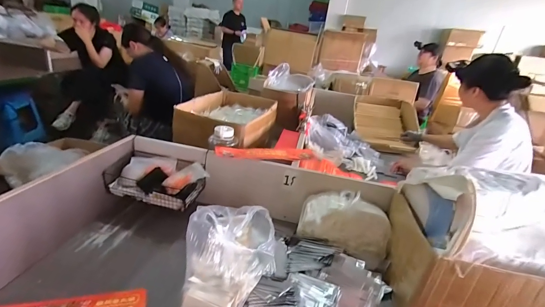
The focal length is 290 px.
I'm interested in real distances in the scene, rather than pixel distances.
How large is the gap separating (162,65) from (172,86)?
132mm

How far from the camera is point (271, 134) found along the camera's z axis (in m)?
1.513

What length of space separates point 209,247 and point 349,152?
1.010m

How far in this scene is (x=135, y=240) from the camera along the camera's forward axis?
2.649 feet

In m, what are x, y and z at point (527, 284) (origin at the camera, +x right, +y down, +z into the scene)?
(0.498, 0.256, 0.579)

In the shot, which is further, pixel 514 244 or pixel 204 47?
pixel 204 47

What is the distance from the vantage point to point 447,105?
217.8 centimetres

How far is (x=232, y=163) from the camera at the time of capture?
92.2 centimetres

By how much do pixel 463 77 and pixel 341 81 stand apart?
100.0cm

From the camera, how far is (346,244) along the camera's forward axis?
2.800 ft

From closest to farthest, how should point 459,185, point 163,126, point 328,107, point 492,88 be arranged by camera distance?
1. point 459,185
2. point 492,88
3. point 163,126
4. point 328,107

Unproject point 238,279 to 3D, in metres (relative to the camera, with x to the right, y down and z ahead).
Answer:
(-0.069, 0.254, 0.586)

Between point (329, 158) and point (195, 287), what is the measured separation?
1.041 metres

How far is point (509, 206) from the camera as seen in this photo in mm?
659

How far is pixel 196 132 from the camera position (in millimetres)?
1209

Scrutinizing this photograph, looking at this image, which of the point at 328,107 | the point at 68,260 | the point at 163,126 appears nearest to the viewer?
the point at 68,260

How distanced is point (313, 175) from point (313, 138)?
0.619 metres

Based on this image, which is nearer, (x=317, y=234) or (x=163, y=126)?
(x=317, y=234)

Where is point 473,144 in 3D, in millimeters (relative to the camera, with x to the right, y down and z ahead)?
(842, -37, 1241)

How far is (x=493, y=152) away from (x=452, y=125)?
1028 millimetres

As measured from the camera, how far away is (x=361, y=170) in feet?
4.734

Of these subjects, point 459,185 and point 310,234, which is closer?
point 459,185

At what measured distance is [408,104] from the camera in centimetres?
204.5
